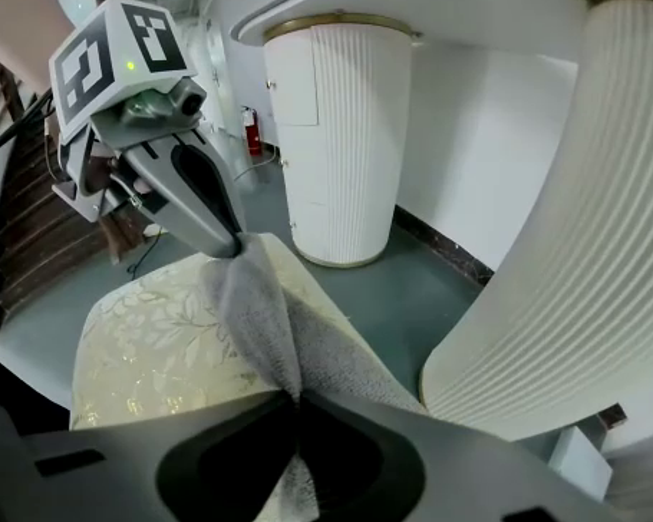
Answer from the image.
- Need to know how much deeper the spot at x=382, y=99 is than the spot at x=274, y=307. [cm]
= 33.5
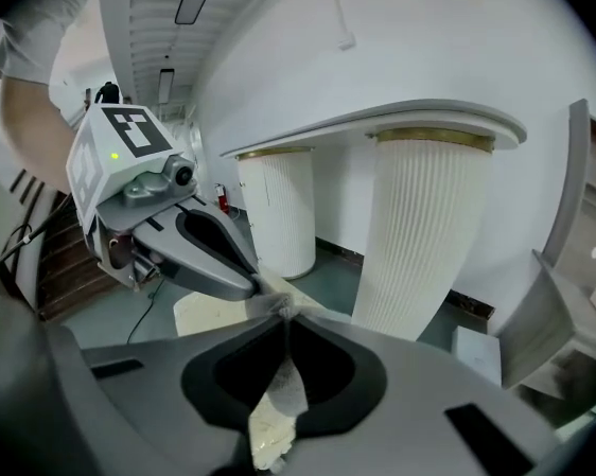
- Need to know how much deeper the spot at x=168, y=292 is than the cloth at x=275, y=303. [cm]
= 75.7
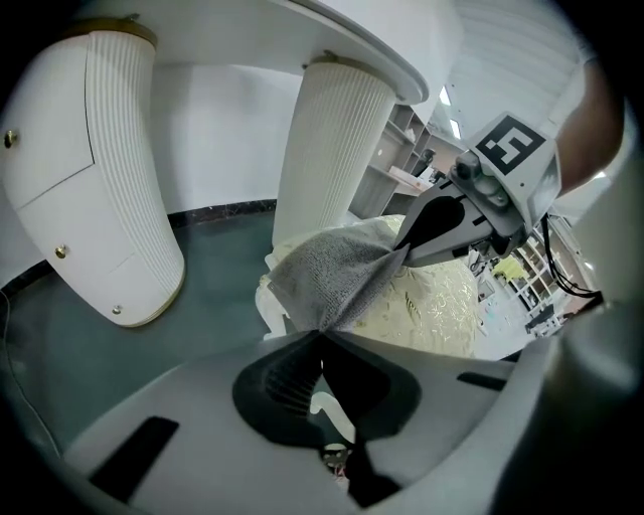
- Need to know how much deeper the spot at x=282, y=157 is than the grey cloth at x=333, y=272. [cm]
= 61.0
